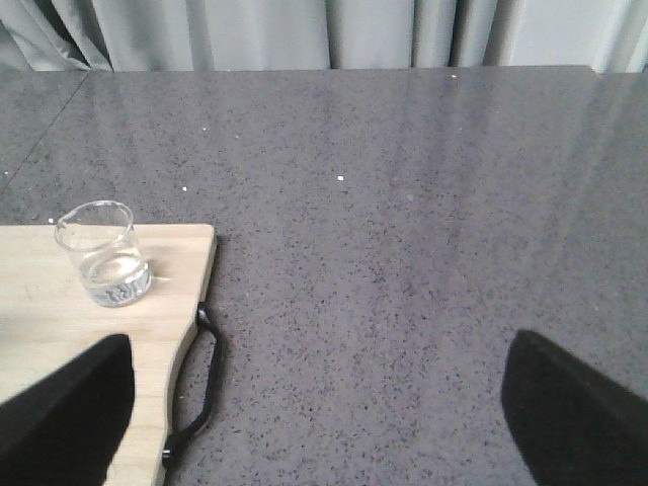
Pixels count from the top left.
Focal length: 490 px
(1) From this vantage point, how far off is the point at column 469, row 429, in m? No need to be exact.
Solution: 0.31
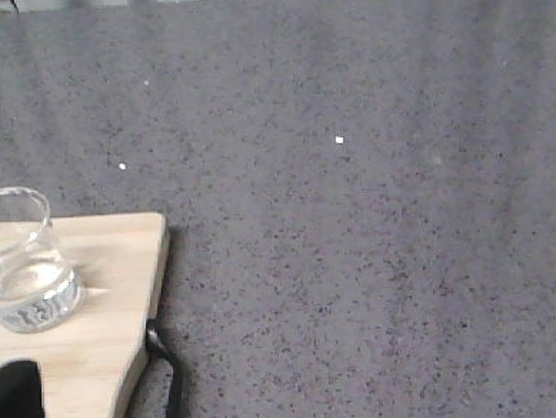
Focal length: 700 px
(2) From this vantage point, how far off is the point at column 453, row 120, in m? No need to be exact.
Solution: 0.50
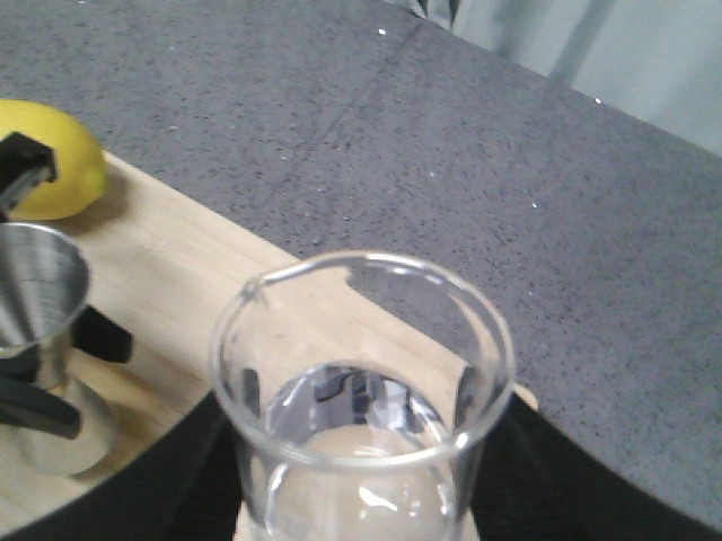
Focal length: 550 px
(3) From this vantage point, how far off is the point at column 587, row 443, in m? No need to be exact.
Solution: 0.33
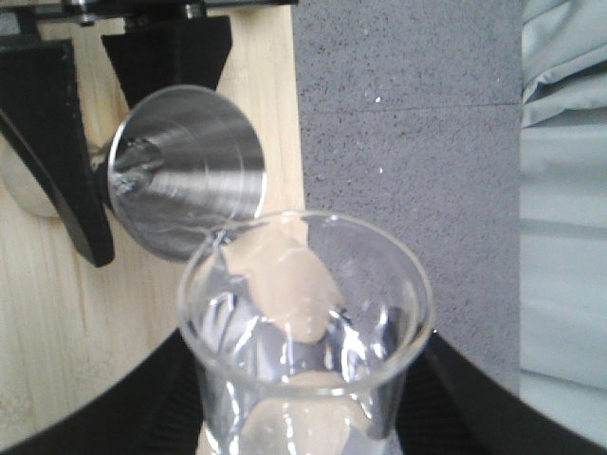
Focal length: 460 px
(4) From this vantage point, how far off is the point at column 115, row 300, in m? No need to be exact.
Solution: 0.24
